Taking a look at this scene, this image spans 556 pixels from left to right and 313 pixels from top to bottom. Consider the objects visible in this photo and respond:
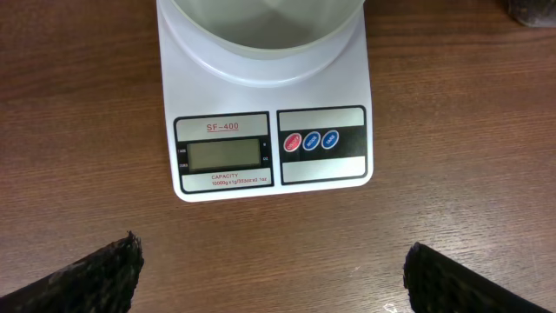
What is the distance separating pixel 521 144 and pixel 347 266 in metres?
0.19

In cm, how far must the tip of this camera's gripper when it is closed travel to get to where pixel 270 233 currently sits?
13.5

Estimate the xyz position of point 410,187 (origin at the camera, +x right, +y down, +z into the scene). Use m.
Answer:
(0.113, 0.026, 0.241)

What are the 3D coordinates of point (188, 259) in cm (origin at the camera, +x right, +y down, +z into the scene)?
(-7.1, 8.0, 22.0)

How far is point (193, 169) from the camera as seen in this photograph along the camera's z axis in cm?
20.5

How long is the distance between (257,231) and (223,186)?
4.8cm

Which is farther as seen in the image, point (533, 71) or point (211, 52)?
point (533, 71)

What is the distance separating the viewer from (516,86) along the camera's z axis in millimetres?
254

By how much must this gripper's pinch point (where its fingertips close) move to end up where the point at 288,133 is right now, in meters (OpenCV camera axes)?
(0.009, -0.051, 0.115)

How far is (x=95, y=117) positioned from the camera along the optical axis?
21.5 centimetres

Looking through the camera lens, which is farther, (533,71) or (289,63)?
(533,71)

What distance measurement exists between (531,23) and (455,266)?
289 millimetres

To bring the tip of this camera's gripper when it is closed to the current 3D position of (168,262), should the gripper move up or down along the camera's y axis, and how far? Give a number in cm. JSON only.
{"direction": "down", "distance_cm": 4.8}

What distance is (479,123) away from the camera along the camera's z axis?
250 millimetres

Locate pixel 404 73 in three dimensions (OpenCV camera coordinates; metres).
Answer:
(0.109, -0.072, 0.242)

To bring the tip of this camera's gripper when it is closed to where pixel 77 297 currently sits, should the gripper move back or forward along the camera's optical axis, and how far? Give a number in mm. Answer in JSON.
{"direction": "back", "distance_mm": 29}

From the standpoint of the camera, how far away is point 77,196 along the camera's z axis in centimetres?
21.2

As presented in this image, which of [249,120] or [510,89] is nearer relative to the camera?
[249,120]

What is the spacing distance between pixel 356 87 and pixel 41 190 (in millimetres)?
250

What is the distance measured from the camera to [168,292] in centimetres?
21.8

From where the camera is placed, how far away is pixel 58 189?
0.691 feet

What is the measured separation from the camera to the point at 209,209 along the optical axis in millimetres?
223

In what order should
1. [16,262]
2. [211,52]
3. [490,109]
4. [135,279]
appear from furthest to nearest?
[490,109]
[16,262]
[211,52]
[135,279]

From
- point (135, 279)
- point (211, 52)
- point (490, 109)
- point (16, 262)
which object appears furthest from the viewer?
point (490, 109)

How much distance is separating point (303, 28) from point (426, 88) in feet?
0.42

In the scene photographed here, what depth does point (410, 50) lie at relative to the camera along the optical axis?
9.59 inches

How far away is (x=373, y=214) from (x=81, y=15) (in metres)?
0.28
